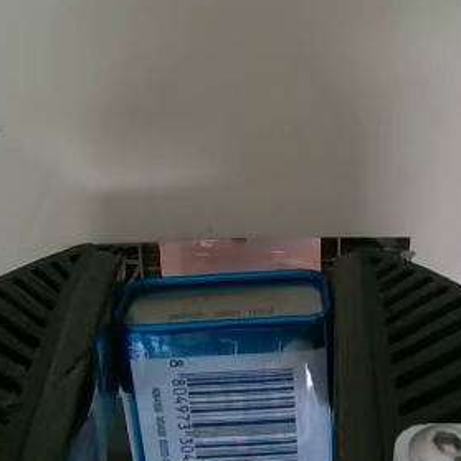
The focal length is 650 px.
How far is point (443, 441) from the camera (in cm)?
6.9
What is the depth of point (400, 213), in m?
0.125
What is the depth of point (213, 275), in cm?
11.8
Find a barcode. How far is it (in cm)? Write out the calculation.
Position in the image: (243, 412)
Edge pixels: (193, 431), (295, 426)
Size in pixels = √((295 − 193)² + (431 − 426)²) = 102 px
Real size ≈ 1.8 cm
Depth = focal length × real size / size in pixels = 650 × 1.8 / 102 = 11.5 cm
